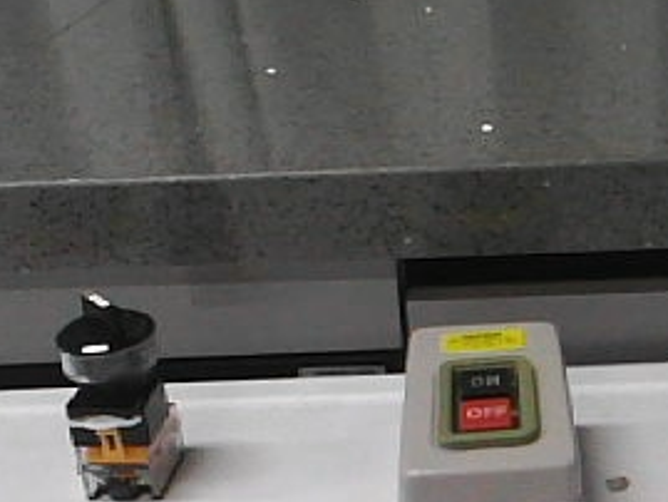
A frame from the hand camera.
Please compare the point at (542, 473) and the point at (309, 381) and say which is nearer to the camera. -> The point at (542, 473)
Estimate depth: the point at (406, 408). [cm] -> 41.1 cm
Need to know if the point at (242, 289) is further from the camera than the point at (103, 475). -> Yep
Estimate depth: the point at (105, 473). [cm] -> 46.3 cm
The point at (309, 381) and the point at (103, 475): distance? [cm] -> 10.9 cm
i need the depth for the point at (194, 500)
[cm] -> 46.2 cm
